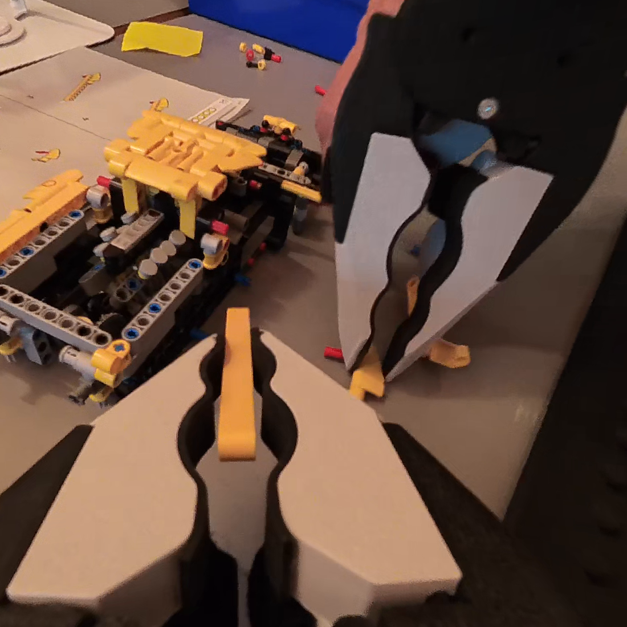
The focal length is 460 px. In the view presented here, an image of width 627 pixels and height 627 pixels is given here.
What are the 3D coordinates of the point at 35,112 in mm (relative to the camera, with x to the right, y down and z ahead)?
(-219, -154, 355)

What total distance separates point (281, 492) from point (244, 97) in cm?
42.7

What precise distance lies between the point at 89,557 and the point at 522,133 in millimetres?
181

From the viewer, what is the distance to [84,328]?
0.545 feet

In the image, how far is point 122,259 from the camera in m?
0.196

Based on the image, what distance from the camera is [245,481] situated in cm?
17.6

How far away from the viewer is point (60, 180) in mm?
218

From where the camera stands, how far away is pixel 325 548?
0.066m

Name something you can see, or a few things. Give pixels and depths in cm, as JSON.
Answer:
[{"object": "half-built yellow-and-black model", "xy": [112, 259], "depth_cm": 19.2}, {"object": "yellow beam", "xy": [236, 395], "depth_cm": 10.7}]

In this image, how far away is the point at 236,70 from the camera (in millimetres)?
477

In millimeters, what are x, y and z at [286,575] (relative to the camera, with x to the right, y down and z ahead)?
(-5, 44, 71)

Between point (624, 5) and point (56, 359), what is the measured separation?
0.239m

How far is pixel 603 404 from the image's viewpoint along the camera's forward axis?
0.221 metres

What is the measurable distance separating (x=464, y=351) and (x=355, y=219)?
8.9 cm

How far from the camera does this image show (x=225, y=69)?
0.476 meters
